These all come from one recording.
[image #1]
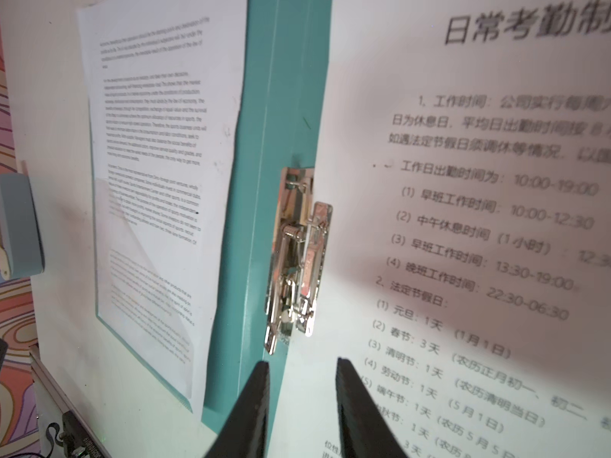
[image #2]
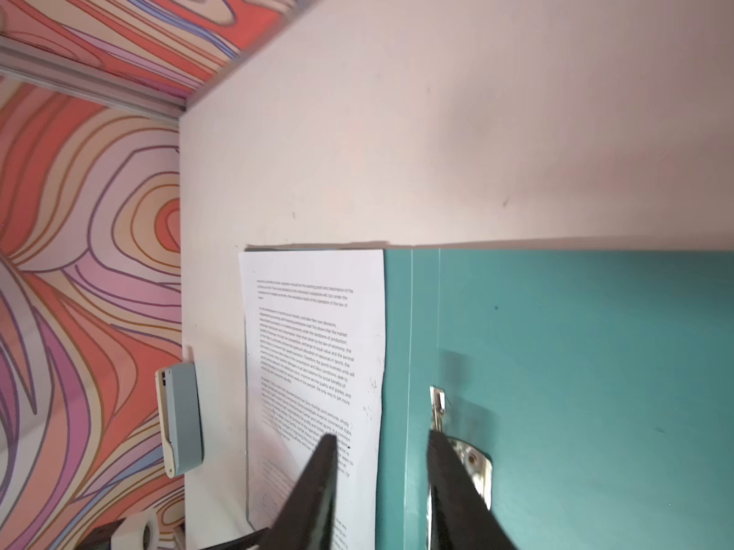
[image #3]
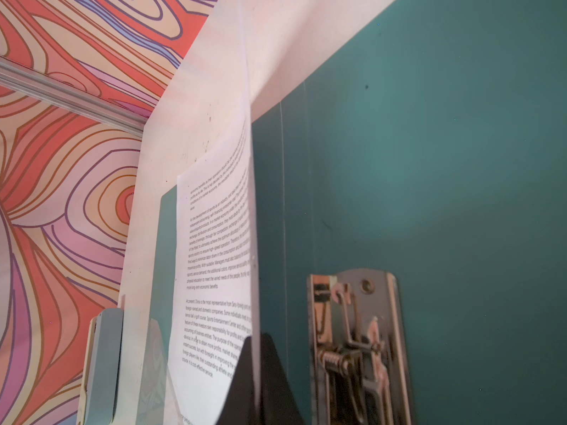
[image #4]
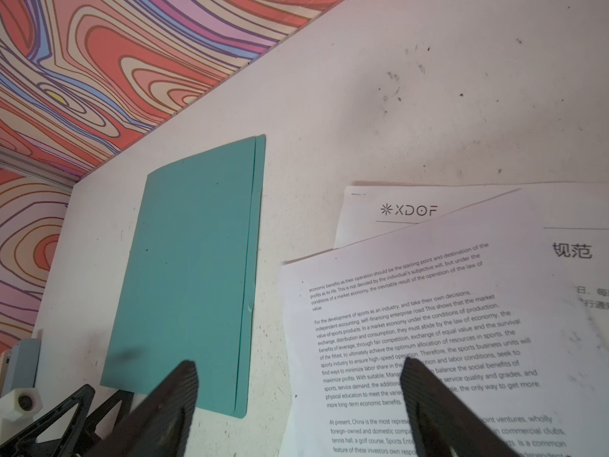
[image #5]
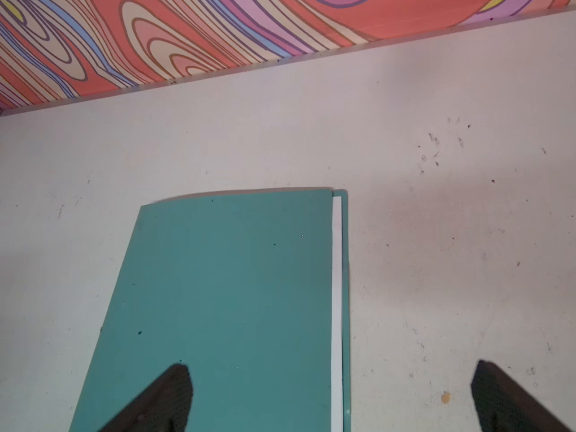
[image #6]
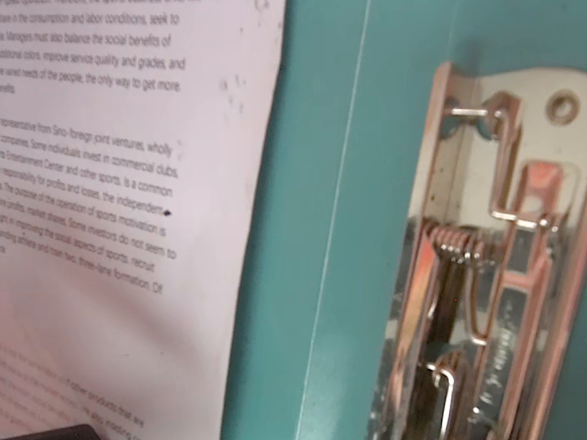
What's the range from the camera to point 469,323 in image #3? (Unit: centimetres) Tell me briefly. Maybe 7.7 cm.
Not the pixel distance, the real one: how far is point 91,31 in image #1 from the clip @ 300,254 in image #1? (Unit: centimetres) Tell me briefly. I'd say 28.9 cm.
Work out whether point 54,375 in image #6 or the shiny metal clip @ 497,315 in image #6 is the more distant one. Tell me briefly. That would be point 54,375 in image #6.
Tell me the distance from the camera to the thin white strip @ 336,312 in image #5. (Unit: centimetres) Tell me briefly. 26.7 cm from the camera.
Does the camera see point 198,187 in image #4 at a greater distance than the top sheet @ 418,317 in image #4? Yes
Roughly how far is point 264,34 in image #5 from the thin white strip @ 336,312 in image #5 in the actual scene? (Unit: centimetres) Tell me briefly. That's roughly 38.7 cm.
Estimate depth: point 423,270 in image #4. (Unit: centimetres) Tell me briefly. It's roughly 20.7 cm from the lens.
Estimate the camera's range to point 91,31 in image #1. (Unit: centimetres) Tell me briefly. The camera is 23.8 cm from point 91,31 in image #1.
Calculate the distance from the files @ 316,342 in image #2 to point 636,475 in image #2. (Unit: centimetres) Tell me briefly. approx 21.9 cm
